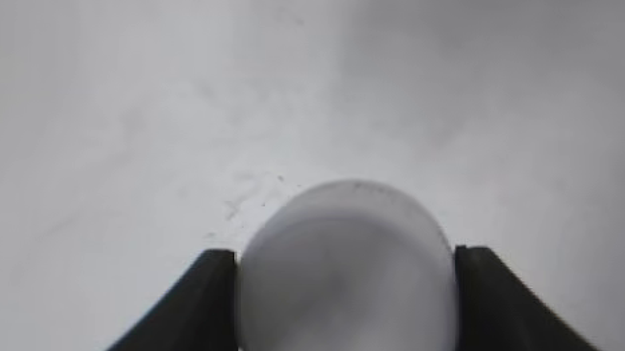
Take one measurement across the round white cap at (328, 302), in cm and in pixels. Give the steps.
Physical size ≈ 3.7 cm
Opposite edges: (236, 302), (457, 302)
Apparent size = 457 - 236 = 221 px
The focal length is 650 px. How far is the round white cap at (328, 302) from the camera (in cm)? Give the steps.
Depth = focal length · physical size / apparent size = 650 · 3.7 / 221 = 10.9 cm
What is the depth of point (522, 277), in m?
0.184
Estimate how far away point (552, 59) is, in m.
0.166
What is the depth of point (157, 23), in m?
0.181
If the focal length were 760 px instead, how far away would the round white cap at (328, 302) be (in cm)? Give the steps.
Depth = focal length · physical size / apparent size = 760 · 3.7 / 221 = 12.7 cm
